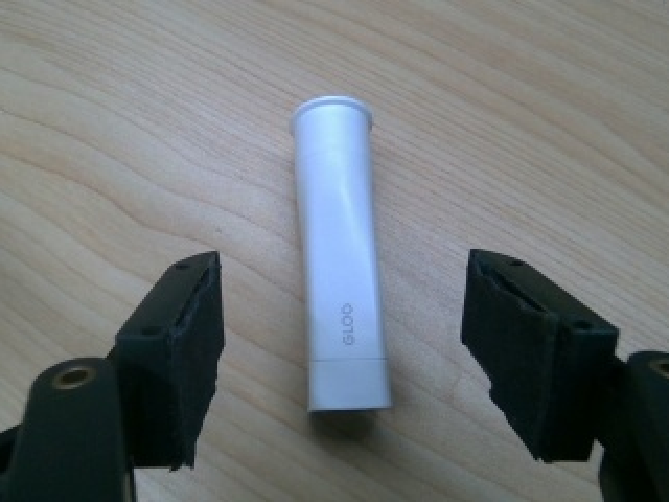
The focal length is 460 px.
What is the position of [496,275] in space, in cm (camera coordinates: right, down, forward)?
(3.1, 0.5, 8.8)

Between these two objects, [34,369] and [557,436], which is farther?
[34,369]

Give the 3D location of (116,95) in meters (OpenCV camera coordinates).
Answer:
(-0.080, -0.057, 0.162)

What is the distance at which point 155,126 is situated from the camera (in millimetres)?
158

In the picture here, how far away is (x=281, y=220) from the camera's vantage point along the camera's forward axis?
0.486 feet

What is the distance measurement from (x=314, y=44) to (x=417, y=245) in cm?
9.2

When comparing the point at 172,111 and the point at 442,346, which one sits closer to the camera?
the point at 442,346

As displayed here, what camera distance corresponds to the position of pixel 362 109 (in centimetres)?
14.0

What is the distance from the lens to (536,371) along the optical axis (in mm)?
76

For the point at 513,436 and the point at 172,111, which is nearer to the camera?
the point at 513,436

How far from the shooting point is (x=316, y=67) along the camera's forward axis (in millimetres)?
175

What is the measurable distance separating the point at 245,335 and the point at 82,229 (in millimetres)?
63

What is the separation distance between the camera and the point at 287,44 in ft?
0.58

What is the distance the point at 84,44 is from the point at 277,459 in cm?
16.5

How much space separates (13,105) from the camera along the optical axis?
15.5 centimetres

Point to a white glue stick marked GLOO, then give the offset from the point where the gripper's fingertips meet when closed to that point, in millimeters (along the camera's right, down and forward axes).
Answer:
(341, 270), offset (0, -1, 8)

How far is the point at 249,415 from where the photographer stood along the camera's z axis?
124 millimetres

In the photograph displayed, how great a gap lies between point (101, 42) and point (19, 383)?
5.05 inches
